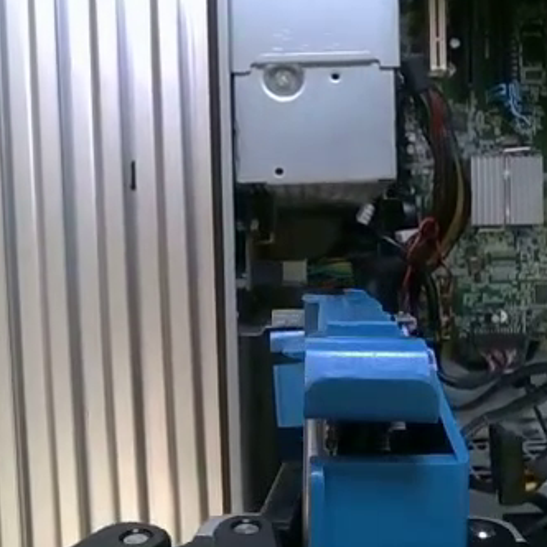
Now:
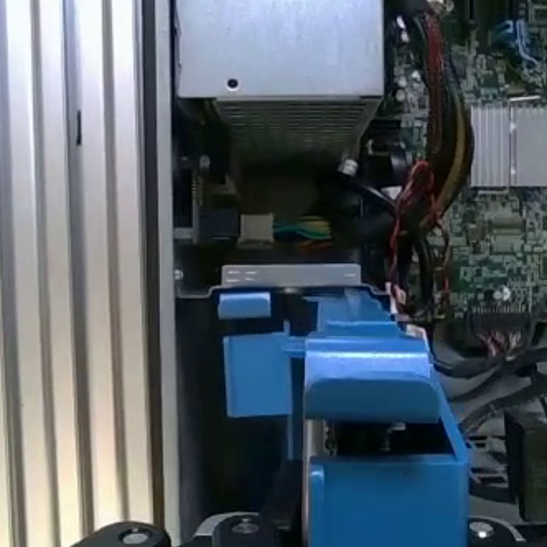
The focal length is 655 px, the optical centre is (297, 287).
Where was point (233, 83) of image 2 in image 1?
[279, 171]
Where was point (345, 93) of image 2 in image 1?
[366, 178]
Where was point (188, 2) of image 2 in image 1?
[244, 109]
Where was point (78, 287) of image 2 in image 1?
[134, 314]
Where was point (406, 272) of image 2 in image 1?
[416, 303]
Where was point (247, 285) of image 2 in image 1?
[291, 325]
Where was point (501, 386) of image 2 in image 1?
[500, 396]
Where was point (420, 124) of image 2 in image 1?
[428, 172]
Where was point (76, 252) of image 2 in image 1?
[133, 284]
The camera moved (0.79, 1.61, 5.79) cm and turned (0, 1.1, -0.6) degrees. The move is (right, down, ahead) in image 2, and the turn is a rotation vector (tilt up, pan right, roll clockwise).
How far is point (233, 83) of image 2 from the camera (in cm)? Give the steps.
In image 1: (279, 171)
Lens distortion: small
Corrected for the turn = (279, 171) rotated by (0, -1.1, 0.6) degrees = (268, 171)
Shift in y = 171 - 83 = 88 px
Pixels from centre = 171 - 287 = -116 px
Depth = (focal length * move down - pixels from centre * move ahead) / shift = (655 * 1.61 - (-116) * 5.79) / 88 = (1054.55 - (-671.64)) / 88 = 1726.19 / 88 = 19.6 cm
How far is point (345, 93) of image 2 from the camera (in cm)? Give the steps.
In image 1: (366, 178)
Lens distortion: small
Corrected for the turn = (366, 178) rotated by (0, -1.1, 0.6) degrees = (354, 179)
Shift in y = 179 - 93 = 86 px
Pixels from centre = 179 - 287 = -108 px
Depth = (focal length * move down - pixels from centre * move ahead) / shift = (655 * 1.61 - (-108) * 5.79) / 86 = (1054.55 - (-625.32)) / 86 = 1679.87 / 86 = 19.5 cm
